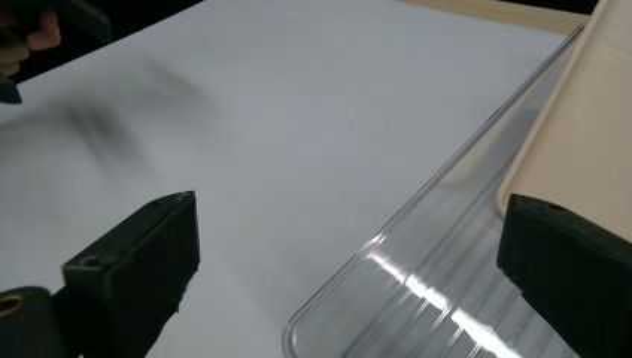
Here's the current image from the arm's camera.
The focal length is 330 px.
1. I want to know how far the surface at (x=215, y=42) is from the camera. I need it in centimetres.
Close to 43.0 cm.
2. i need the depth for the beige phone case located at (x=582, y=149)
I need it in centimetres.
19.3 cm or so.
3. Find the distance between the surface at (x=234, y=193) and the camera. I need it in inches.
Approximately 10.0 in.
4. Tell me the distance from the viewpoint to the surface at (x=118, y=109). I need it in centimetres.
Its depth is about 37.1 cm.
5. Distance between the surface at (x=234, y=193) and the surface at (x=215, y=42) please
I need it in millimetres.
Roughly 270 mm.
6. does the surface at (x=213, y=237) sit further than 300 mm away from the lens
no
